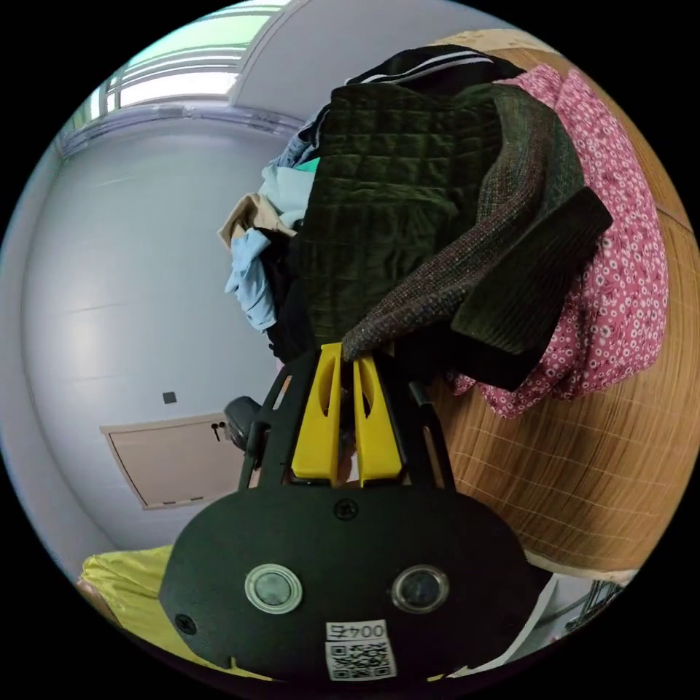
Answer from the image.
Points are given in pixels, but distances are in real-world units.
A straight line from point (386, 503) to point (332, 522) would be 1.5 cm long.
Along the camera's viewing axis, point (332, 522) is 4.2 cm out.
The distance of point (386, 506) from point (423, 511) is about 1.0 cm.
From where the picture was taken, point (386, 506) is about 4.5 cm away.
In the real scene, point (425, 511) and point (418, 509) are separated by 0.2 cm, point to point.
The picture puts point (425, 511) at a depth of 4.3 cm.
